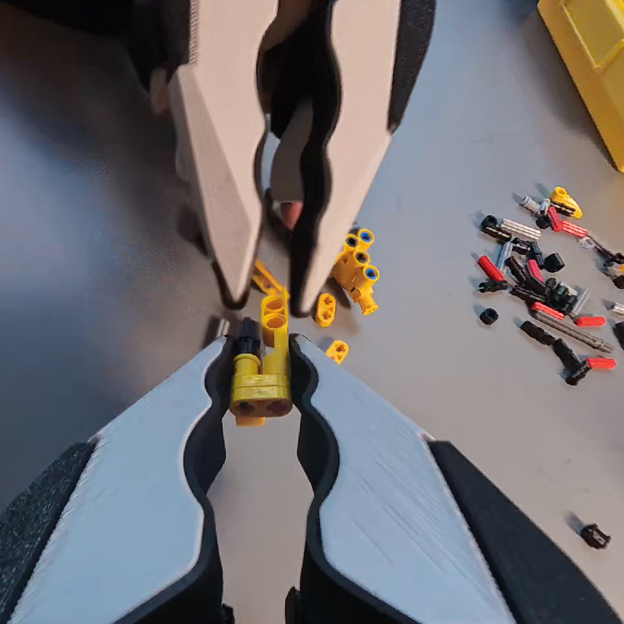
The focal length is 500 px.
Measured from the camera, pixel x=467, y=121 is 348 millimetres away.
Pixel x=383, y=50 has a depth from the camera of 173 millimetres.
The distance from the camera to pixel x=84, y=508 is 73 millimetres.
The range from the camera to pixel x=84, y=155 is 231 millimetres.
The z-distance from the camera to pixel x=465, y=284 is 264 millimetres.
